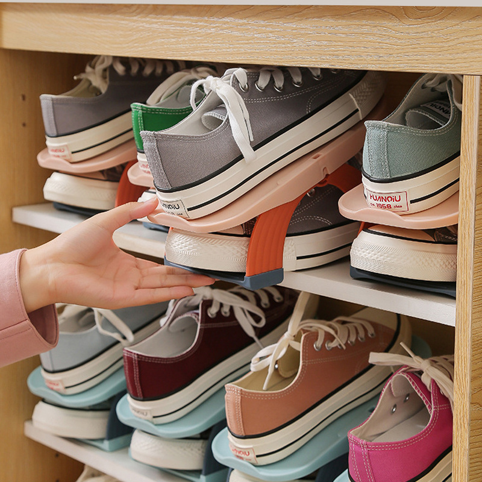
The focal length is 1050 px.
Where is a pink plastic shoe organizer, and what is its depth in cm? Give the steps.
Position in the image: (274, 206)
Endpoints: (193, 271), (386, 114)
Size in pixels = √((386 − 193)² + (271 − 114)²) = 249 px
Actual size ≈ 21.5 cm
Distance from the camera = focal length × actual size ÷ size in pixels = 1050 × 21.5 ÷ 249 = 90.7 cm
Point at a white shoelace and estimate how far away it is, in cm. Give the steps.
Position in the image: (238, 102)
Endpoints: (193, 109), (317, 68)
Size in pixels = √((317 − 193)² + (109 − 68)²) = 131 px
Actual size ≈ 10.9 cm
Distance from the camera = focal length × actual size ÷ size in pixels = 1050 × 10.9 ÷ 131 = 87.4 cm
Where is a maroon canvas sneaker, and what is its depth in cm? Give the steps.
Position in the image: (202, 347)
Endpoints: (129, 400), (287, 288)
Size in pixels = √((287 − 129)² + (400 − 288)²) = 194 px
Actual size ≈ 20.2 cm
Distance from the camera = focal length × actual size ÷ size in pixels = 1050 × 20.2 ÷ 194 = 109.3 cm
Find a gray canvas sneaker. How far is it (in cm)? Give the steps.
Position in the image: (253, 132)
Endpoints: (153, 179), (378, 72)
Size in pixels = √((378 − 153)² + (179 − 72)²) = 249 px
Actual size ≈ 21.2 cm
Distance from the camera = focal length × actual size ÷ size in pixels = 1050 × 21.2 ÷ 249 = 89.4 cm
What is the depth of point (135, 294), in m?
0.978
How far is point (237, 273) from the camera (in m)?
0.920
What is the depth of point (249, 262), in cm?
89.8
